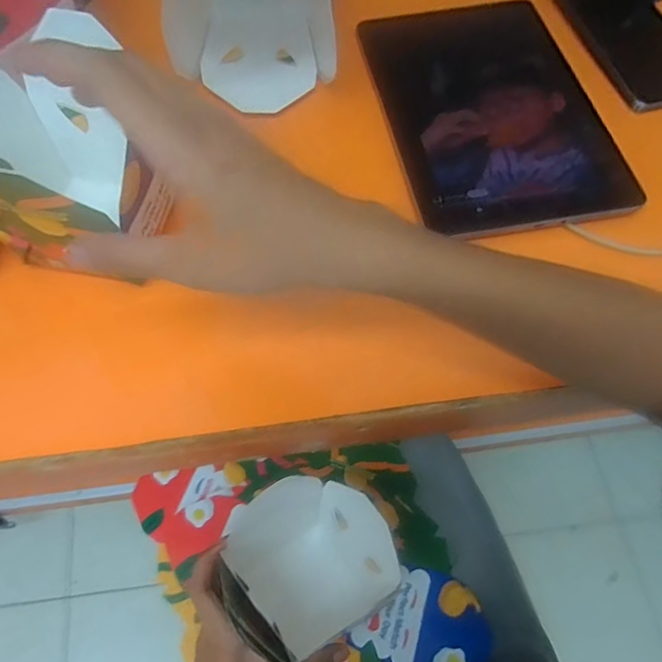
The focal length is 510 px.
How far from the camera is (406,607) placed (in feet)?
1.548

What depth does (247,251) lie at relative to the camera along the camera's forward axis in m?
0.214

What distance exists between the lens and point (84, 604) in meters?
1.013

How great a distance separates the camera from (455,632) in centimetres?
46.2

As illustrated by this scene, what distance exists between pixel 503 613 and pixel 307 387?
30.0 cm

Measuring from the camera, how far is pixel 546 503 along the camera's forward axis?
116.8cm

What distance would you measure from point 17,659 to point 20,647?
0.023m

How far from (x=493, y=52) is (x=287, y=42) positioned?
17.6cm

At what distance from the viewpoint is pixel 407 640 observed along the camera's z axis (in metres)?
0.453

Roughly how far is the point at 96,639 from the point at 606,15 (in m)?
1.326

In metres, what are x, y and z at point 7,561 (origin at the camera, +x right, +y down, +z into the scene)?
(-0.695, 0.496, 1.019)

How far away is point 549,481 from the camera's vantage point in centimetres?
114.7

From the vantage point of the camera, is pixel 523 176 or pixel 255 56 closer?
pixel 523 176

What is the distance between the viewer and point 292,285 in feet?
0.733

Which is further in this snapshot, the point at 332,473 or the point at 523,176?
the point at 332,473

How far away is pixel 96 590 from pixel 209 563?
88.7 centimetres

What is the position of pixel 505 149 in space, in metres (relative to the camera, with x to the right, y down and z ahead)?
(0.133, -0.138, 0.424)

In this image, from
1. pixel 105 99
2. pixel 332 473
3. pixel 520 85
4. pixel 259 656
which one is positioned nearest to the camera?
pixel 105 99

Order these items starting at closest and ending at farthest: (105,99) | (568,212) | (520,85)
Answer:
1. (105,99)
2. (568,212)
3. (520,85)

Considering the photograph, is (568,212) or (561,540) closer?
(568,212)

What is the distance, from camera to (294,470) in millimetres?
554

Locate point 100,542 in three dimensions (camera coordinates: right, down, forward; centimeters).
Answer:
(-52.6, 48.2, 109.9)

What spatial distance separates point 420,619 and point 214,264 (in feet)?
1.351
